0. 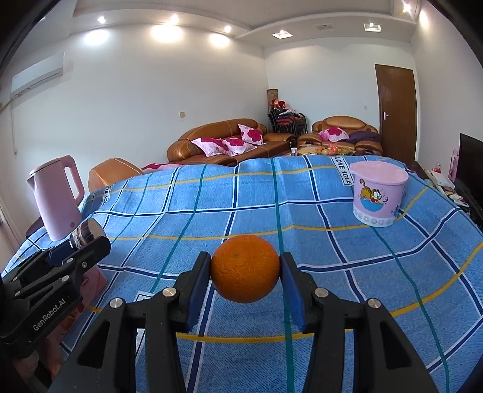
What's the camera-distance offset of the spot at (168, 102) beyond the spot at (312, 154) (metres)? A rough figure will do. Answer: approx. 0.45 m
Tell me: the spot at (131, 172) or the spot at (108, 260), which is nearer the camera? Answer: the spot at (108, 260)
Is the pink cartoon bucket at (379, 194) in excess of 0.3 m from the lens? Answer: no
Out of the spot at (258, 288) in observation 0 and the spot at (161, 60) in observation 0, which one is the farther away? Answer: the spot at (161, 60) in observation 0
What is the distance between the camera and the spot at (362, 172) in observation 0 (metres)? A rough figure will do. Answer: approx. 0.24 m
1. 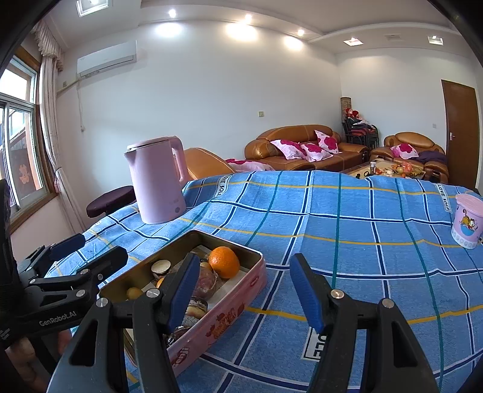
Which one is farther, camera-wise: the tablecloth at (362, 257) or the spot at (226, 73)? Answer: the spot at (226, 73)
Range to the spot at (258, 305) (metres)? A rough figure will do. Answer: approx. 0.21 m
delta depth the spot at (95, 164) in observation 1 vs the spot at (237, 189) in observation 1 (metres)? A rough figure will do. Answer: approx. 1.17 m
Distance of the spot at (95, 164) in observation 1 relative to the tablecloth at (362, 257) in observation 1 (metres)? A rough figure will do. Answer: approx. 2.50 m
